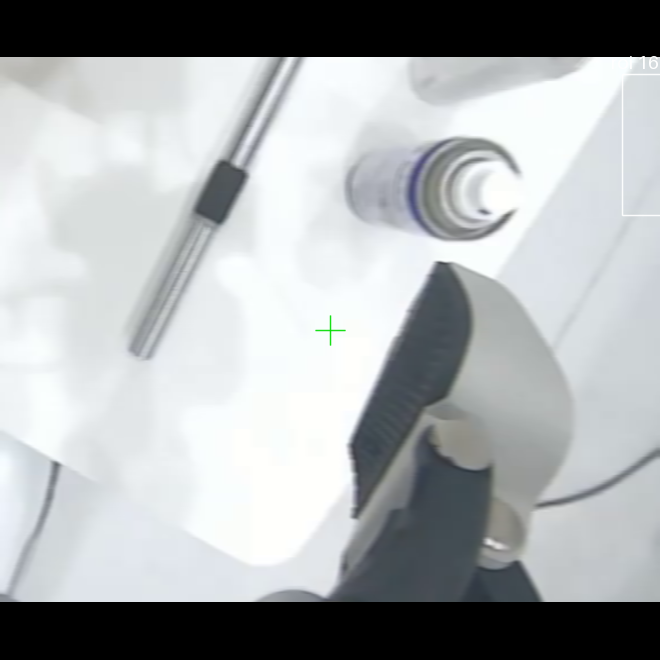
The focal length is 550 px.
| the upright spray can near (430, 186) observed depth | 24.8 centimeters |
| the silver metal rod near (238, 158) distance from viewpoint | 30.3 centimeters |
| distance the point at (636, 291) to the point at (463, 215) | 96.5 centimeters |
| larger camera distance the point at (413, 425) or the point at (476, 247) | the point at (476, 247) |
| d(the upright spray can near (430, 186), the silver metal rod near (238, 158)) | 11.2 centimeters |
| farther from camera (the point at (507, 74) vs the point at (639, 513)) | the point at (639, 513) |
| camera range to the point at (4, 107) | 26.8 centimeters |
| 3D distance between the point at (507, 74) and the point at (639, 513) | 115.7 centimeters |
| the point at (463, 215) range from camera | 25.0 centimeters |
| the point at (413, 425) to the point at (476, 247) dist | 28.1 centimeters |
